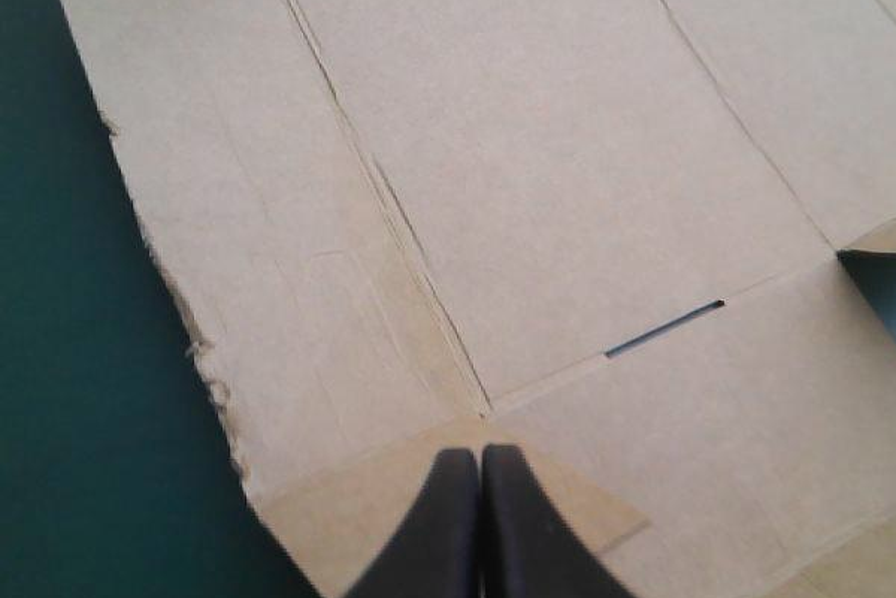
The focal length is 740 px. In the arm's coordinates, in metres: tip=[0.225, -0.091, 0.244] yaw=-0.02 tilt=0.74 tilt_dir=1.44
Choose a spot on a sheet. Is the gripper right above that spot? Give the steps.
Sheet: pixel (203, 359)
Spot straight below the gripper: (432, 554)
Offset right in the picture ≈ -0.091 m
Offset up in the picture ≈ 0.074 m
Picture right, in the arm's axes = (cos(yaw), sin(yaw)) = (cos(-0.02), sin(-0.02)) = (1.000, -0.020)
Picture up, in the arm's axes = (-sin(yaw), cos(yaw)) = (0.020, 1.000)
Move = offset right · picture right + offset up · picture up = -0.091 · (1.000, -0.020) + 0.074 · (0.020, 1.000) = (-0.090, 0.076) m
Goal = tip + move = (0.225, -0.091) + (-0.090, 0.076) = (0.135, -0.015) m
Length of the move = √((-0.090)² + 0.076²) = 0.118 m
Lined up (within 0.02 m)? 0.118 ≥ 0.02, so no
